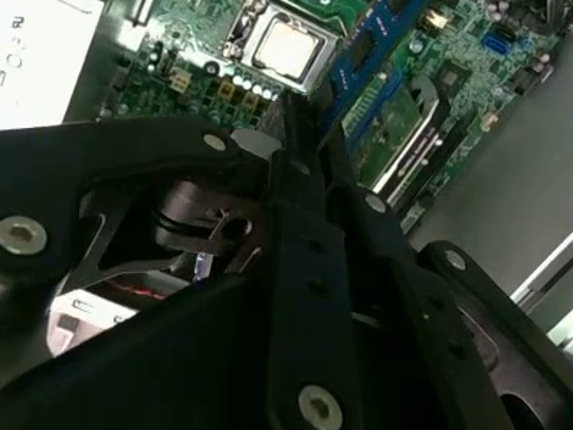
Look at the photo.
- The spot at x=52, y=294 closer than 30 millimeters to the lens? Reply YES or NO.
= NO.
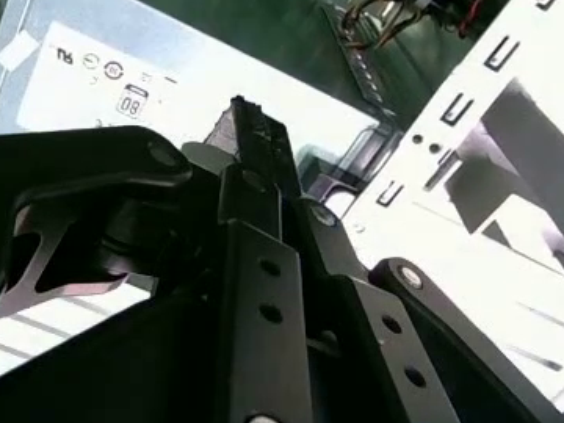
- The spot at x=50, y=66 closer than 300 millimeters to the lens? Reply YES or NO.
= YES.
